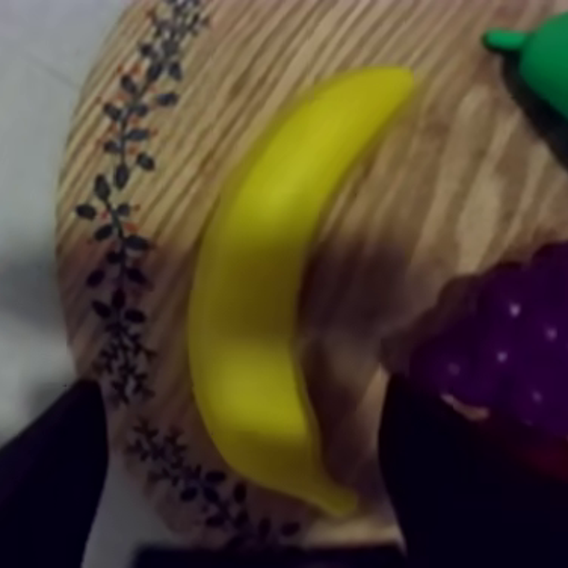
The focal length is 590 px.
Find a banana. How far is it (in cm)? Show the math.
Position in the image: (287, 272)
Endpoints: (261, 485), (315, 86)
Apparent size = √((315 − 261)² + (485 − 86)²) = 403 px
True size ≈ 13.3 cm
Depth = focal length × true size / apparent size = 590 × 13.3 / 403 = 19.5 cm
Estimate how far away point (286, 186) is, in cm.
17.3
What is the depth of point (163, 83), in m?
0.20
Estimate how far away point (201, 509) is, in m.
0.21
